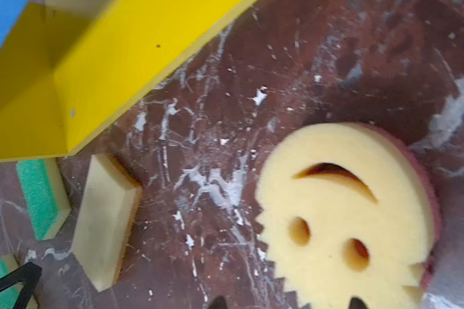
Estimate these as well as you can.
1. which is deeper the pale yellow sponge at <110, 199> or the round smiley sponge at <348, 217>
The pale yellow sponge
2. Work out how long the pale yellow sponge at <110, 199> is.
Around 12.1 centimetres
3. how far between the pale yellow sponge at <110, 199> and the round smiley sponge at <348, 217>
Around 26.4 centimetres
